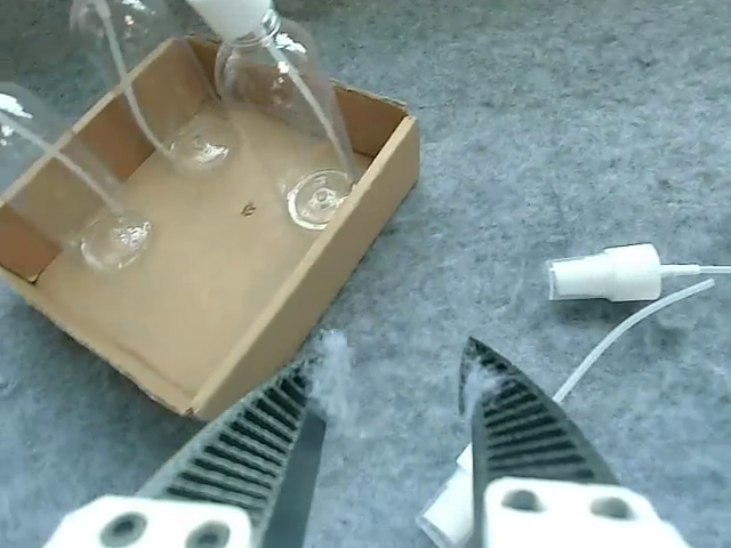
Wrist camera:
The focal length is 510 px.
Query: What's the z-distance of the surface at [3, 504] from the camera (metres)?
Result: Approximately 0.218m
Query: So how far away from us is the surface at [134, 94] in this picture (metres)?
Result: Approximately 0.239m
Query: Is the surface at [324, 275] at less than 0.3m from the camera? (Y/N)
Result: Y
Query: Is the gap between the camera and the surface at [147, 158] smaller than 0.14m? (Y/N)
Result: N
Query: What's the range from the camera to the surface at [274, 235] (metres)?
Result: Approximately 0.255m
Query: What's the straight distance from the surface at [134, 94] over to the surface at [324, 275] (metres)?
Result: Approximately 0.126m
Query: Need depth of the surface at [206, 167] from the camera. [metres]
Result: Approximately 0.280m
